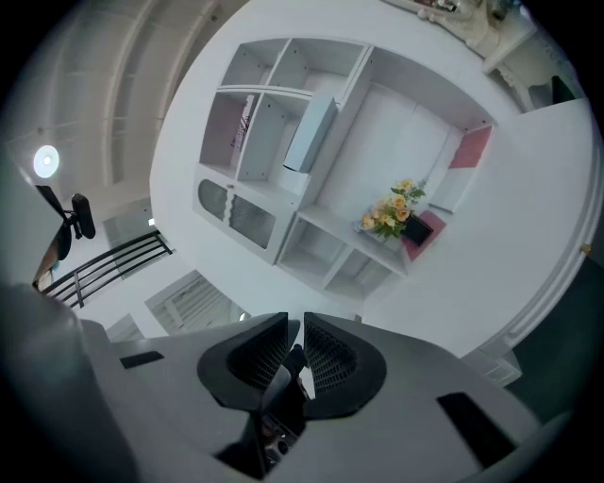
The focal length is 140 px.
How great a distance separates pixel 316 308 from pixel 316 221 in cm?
77.9

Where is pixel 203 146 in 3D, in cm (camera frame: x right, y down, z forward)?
(-53.1, -51.9, 60.3)

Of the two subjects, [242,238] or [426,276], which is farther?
[242,238]

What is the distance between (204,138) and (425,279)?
3.827ft

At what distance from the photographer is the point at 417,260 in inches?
18.23

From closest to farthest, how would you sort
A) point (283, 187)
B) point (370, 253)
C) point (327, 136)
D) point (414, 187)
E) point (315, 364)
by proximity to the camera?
point (315, 364), point (414, 187), point (327, 136), point (370, 253), point (283, 187)

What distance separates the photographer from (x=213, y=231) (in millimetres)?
1168

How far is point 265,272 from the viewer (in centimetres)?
109.5

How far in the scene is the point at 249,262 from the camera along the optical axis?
1128 millimetres

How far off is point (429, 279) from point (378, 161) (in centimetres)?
53.8

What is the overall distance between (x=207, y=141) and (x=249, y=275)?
1.04 m

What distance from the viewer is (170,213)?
1.44 meters

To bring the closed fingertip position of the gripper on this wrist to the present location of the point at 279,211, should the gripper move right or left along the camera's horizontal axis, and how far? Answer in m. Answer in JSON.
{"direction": "left", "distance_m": 0.077}

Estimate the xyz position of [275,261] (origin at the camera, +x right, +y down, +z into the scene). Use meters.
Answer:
(-0.124, 0.098, 0.679)

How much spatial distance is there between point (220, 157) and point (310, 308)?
1239mm

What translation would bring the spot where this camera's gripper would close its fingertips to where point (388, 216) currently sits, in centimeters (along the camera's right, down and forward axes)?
(27.3, -13.0, 28.4)

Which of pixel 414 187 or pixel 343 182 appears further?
pixel 343 182

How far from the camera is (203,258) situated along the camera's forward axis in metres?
1.43

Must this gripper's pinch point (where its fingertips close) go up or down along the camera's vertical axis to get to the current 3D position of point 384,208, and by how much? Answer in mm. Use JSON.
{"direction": "up", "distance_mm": 156}

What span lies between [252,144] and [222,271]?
1251mm

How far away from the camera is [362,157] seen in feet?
1.92

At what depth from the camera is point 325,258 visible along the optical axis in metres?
0.83

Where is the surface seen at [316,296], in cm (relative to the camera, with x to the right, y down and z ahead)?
(11.5, 40.0, 99.3)

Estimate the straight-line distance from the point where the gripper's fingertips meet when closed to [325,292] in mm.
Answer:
585

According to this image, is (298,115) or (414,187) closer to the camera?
(414,187)

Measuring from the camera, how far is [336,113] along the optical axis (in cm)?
36.5

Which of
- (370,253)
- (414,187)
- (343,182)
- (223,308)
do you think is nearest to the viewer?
(414,187)
